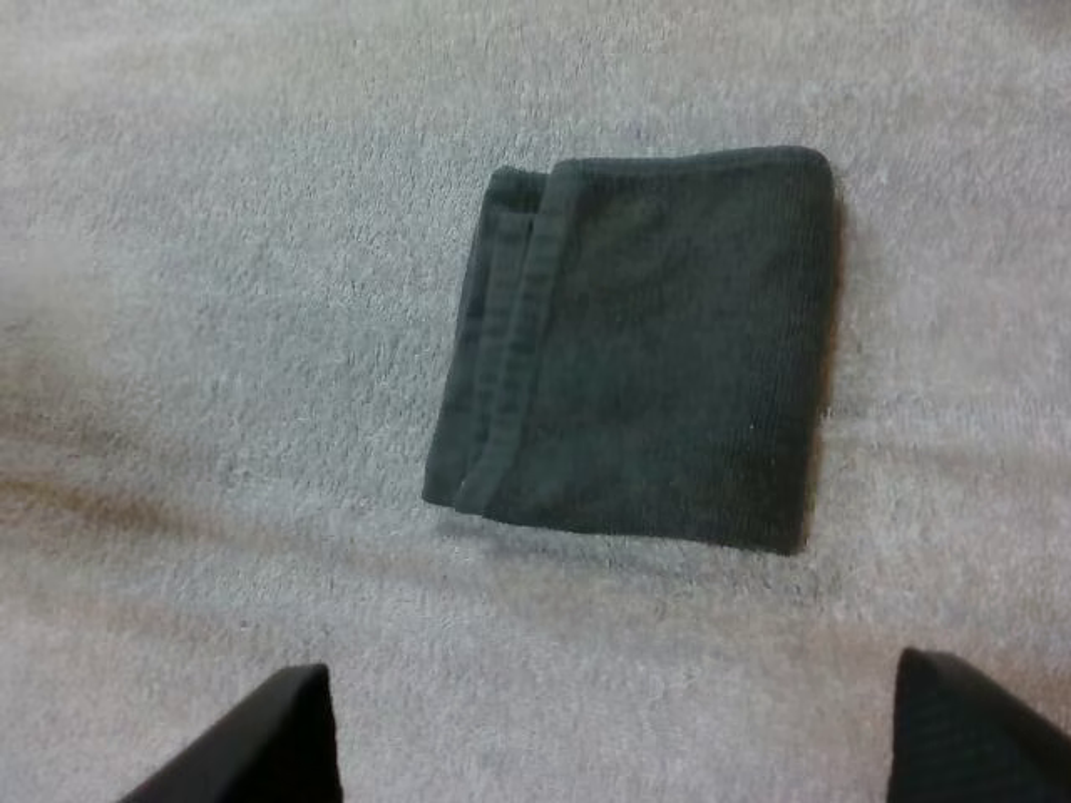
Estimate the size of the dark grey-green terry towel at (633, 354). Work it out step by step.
Physical size ≈ 14.5 cm
Edges: (609, 533), (660, 160)
Size in pixels = √((660 - 609)² + (533 - 160)²) = 376 px
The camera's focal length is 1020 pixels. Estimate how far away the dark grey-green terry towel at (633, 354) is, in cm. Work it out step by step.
Depth = focal length · physical size / size in pixels = 1020 · 14.5 / 376 = 39.3 cm
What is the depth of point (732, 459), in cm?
34.9
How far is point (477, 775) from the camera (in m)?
0.364
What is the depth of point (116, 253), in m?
0.485
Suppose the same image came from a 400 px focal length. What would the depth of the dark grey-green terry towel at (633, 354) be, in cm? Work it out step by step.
Depth = focal length · physical size / size in pixels = 400 · 14.5 / 376 = 15.4 cm
